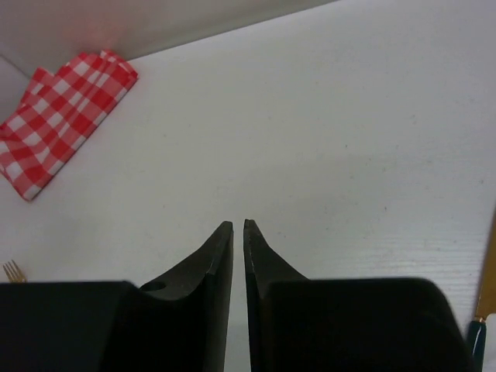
**Figure out the distance from the fingertips to the dark green handle at (476, 339). Give it in centimeters. Reply in plain English.**
The straight-line distance between the gripper tips and the dark green handle at (476, 339) is 12.3 centimeters.

